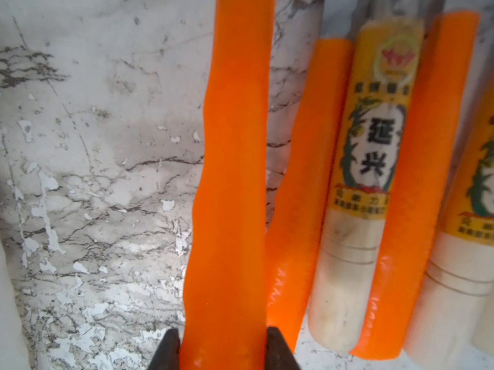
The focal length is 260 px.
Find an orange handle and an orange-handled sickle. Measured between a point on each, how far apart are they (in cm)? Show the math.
Orange handle: pixel (294, 232), depth ~ 11.4 cm
Orange-handled sickle: pixel (425, 154), depth ~ 10.1 cm
Difference in the image plane ~ 5.6 cm
Depth difference = 11.4 - 10.1 = 1.3 cm
Total distance = sqrt(difference in the image plane**2 + depth difference**2) = sqrt(5.6**2 + 1.3**2) = 5.7 cm
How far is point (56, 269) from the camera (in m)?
0.150
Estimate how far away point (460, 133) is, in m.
0.111
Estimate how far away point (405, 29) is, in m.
0.085
